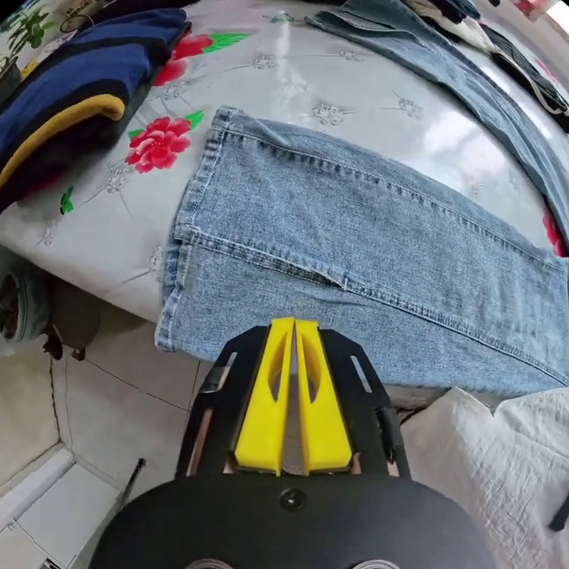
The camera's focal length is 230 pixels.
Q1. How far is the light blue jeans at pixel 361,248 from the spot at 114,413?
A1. 126.8 cm

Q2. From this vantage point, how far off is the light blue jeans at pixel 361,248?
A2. That's 21.2 cm.

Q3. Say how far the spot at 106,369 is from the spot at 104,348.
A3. Approximately 10.1 cm.

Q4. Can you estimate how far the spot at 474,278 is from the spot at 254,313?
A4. The distance is about 24.9 cm.

